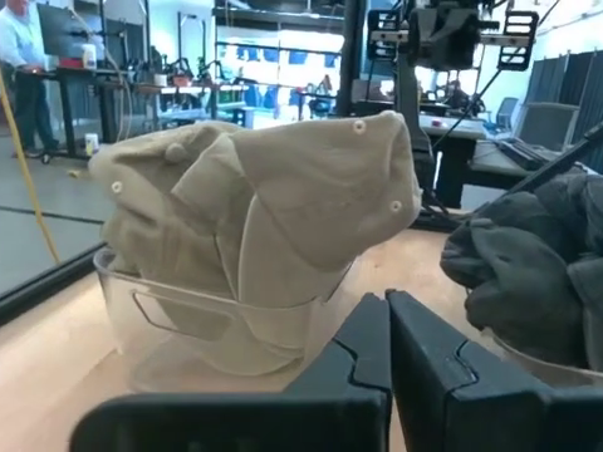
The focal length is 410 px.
depth at pixel (123, 101) ... 160.7 inches
pixel (288, 64) vs pixel (143, 360) depth delta ... 146.6 inches
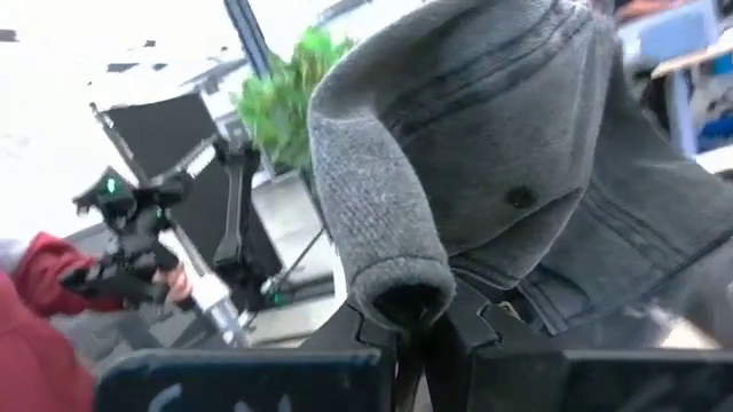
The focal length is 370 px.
depth at pixel (560, 29) ... 4.2 inches
pixel (221, 343) vs pixel (483, 212) depth delta ... 49.4 inches
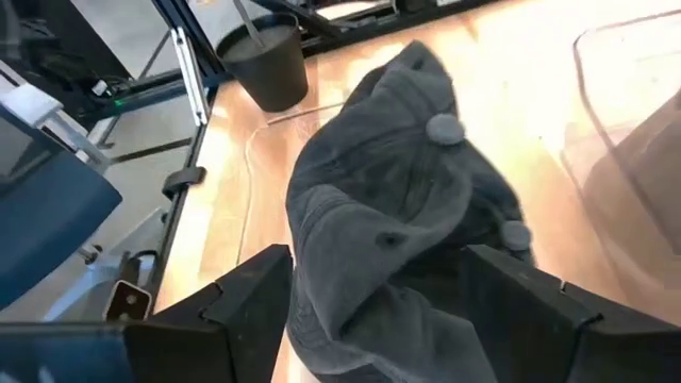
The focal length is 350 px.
depth at pixel (234, 190) ... 16.9 inches
pixel (221, 77) vs pixel (554, 75) depth delta ... 7.6 inches
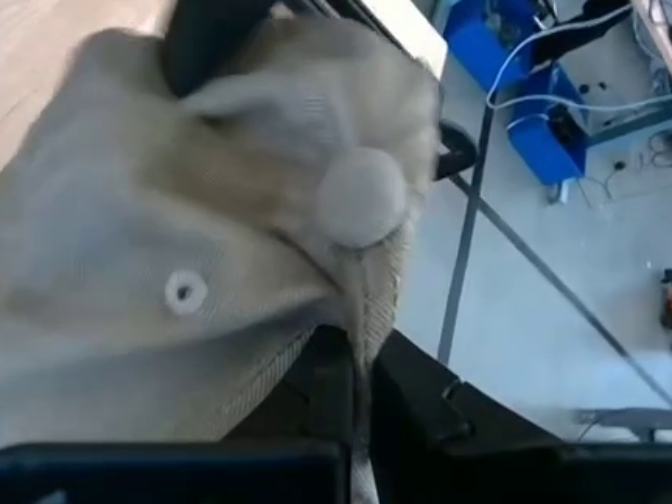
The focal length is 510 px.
depth at pixel (619, 89) ... 133.5 inches
